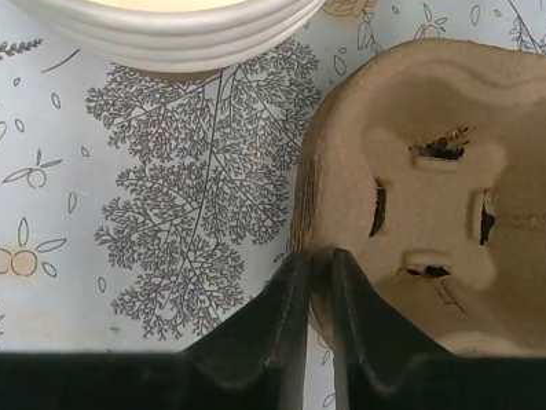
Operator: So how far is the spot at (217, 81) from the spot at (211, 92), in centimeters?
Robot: Approximately 0.5 cm.
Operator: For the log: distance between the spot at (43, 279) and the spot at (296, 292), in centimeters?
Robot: Approximately 13.0 cm.
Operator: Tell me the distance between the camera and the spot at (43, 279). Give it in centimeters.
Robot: Approximately 21.0 cm.
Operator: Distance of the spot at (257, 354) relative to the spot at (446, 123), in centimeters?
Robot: Approximately 12.2 cm.
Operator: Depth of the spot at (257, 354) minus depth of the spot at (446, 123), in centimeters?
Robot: Approximately -9.4 cm.
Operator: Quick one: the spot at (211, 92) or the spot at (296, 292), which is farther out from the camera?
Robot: The spot at (211, 92).
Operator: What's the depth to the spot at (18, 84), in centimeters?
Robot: Approximately 20.5 cm.
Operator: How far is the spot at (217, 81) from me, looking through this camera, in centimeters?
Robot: Approximately 21.5 cm.
